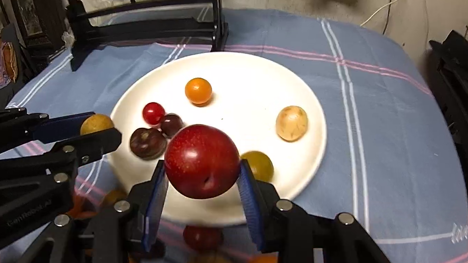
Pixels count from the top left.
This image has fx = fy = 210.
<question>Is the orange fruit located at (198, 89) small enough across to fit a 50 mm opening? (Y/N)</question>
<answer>Y.</answer>
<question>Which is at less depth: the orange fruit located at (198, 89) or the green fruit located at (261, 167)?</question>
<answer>The green fruit.</answer>
